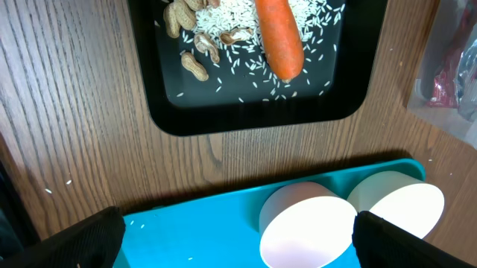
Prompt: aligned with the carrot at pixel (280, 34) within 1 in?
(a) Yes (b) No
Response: b

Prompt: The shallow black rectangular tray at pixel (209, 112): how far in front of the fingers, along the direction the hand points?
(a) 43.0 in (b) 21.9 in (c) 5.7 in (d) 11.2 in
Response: c

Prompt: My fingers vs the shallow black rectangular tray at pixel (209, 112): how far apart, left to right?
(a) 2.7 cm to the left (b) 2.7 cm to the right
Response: a

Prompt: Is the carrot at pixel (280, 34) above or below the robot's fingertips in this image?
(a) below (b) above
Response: b

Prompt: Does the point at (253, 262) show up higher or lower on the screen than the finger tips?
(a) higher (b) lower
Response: b

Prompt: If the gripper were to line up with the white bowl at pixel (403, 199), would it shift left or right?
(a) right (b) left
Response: a

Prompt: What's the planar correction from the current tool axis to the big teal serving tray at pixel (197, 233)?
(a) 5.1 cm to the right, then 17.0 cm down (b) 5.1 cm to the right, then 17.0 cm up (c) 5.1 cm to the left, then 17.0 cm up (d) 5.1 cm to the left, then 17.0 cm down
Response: d

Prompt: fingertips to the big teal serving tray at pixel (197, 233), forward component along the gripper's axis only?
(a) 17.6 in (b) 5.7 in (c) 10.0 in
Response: b

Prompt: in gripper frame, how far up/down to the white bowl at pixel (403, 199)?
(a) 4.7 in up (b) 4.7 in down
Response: b

